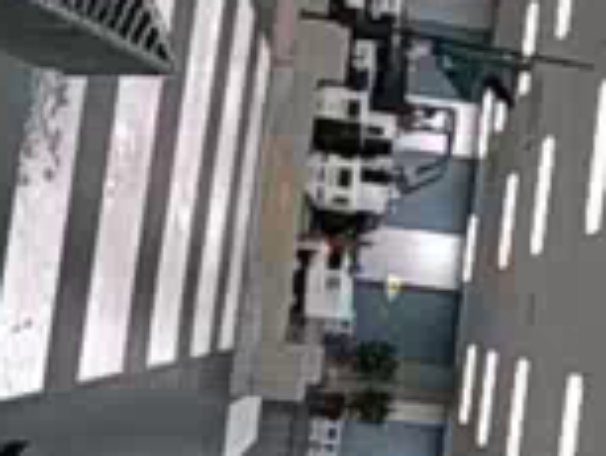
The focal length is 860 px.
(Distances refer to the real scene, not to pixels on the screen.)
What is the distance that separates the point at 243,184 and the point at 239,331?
4.231 feet

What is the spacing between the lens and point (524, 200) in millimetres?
9483

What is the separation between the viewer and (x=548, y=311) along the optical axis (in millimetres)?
7664

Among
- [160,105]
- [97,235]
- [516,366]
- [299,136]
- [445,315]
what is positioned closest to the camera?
[97,235]

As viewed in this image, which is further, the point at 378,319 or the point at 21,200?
the point at 378,319

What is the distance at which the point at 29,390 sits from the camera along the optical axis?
2820 mm

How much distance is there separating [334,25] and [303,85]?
69.3 centimetres

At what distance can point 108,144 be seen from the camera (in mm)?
3295

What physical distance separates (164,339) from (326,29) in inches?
133.43

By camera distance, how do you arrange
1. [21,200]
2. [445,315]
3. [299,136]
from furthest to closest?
1. [445,315]
2. [299,136]
3. [21,200]

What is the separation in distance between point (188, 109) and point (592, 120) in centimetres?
409.4

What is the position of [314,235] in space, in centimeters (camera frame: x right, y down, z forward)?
(16.6, 9.7, 976.8)

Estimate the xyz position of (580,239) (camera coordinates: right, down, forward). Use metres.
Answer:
(2.338, 0.092, 6.994)

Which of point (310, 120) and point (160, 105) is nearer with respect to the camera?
point (160, 105)

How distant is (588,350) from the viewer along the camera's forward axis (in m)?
6.248

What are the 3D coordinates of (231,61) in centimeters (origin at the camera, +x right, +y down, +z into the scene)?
(-38.4, -96.0, 522.9)

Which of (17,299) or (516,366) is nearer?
(17,299)

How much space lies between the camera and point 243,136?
5.890 m

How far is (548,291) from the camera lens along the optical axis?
7.771 metres

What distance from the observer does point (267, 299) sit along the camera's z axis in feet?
23.240

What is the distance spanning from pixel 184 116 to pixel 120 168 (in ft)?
2.934

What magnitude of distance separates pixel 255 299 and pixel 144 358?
9.500 feet

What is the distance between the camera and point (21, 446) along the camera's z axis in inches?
109.81
